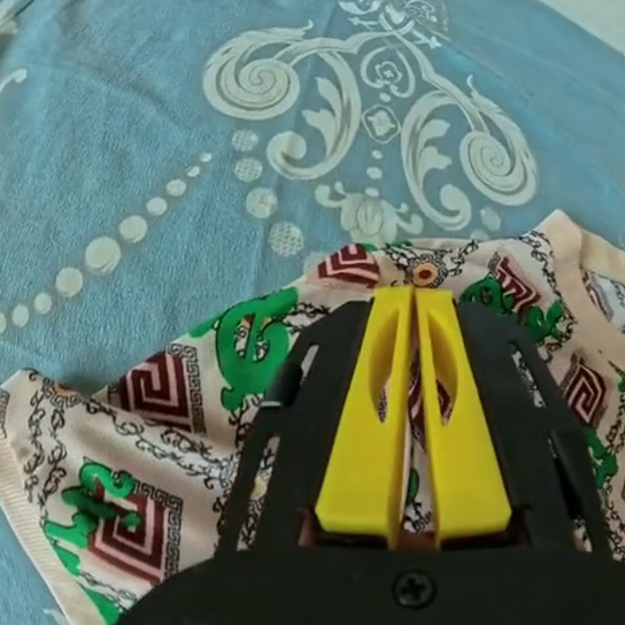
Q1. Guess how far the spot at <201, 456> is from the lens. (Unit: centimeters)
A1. 15.2 centimeters

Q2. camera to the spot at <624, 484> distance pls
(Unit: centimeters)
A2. 17.2 centimeters

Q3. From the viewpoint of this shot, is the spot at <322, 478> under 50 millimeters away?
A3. no

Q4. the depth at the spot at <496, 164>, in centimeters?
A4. 23.2 centimeters

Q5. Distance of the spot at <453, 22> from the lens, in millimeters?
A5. 275 millimeters

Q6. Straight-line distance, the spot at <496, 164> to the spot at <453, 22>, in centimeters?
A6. 17.6 centimeters

